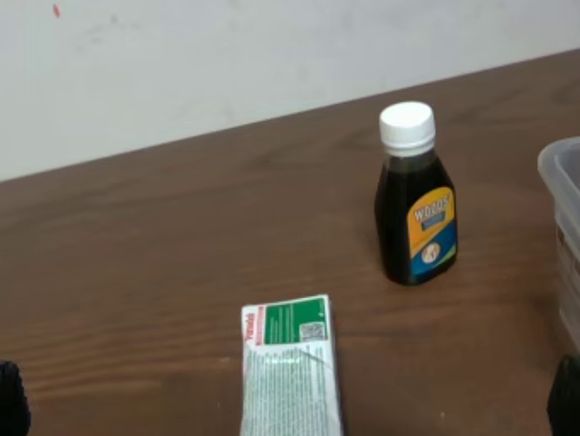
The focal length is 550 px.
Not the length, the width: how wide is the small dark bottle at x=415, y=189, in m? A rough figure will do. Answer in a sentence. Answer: Measured across, the small dark bottle at x=415, y=189 comes to 0.05 metres.
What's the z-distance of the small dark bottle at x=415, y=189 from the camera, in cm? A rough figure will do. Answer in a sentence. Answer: From where the picture was taken, the small dark bottle at x=415, y=189 is about 31 centimetres away.
